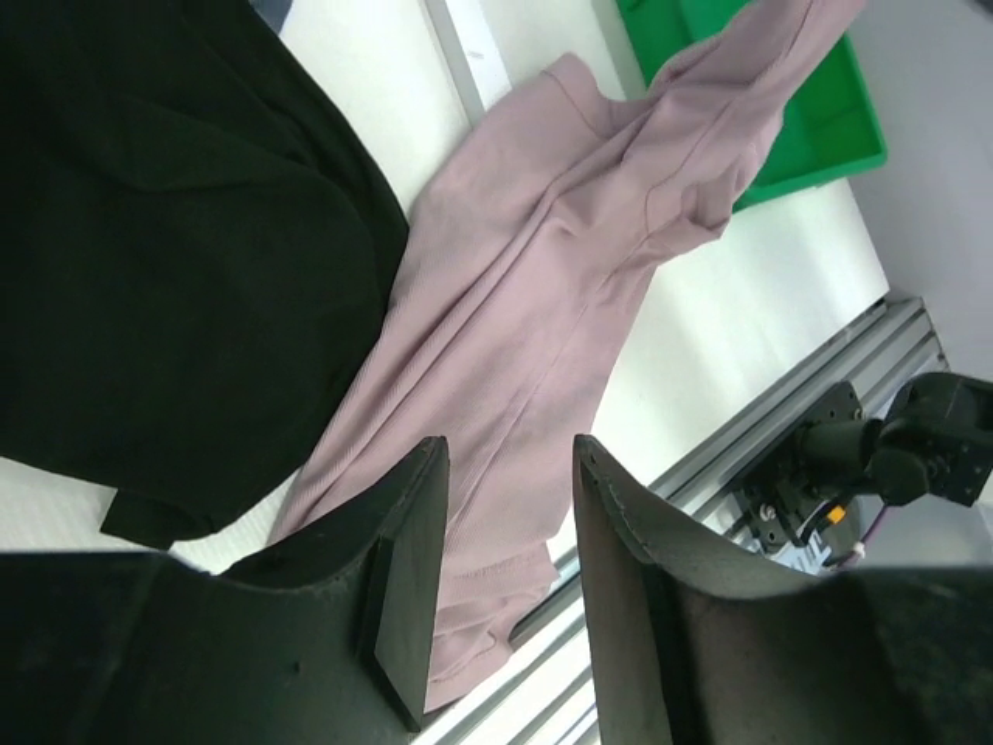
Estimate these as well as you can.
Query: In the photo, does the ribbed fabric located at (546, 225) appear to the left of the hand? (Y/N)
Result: N
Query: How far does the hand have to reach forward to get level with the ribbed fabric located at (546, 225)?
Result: 9.2 inches
